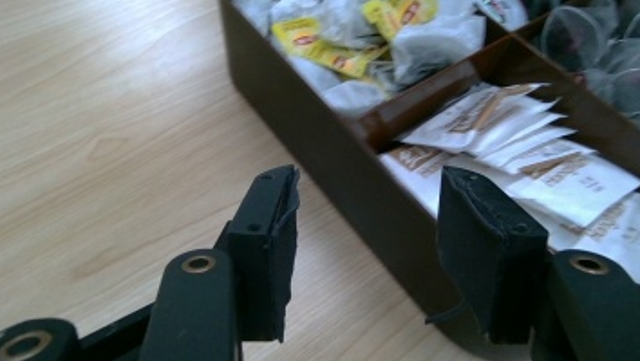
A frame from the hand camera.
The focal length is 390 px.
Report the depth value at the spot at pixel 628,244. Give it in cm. Roughly 16.8 cm
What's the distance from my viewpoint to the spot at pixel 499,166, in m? Roughly 0.174 m
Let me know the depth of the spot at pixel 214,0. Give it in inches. Roughly 11.0 in
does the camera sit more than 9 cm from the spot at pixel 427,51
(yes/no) Yes
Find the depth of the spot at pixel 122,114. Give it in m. Roughly 0.223 m
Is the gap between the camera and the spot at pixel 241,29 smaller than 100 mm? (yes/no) No
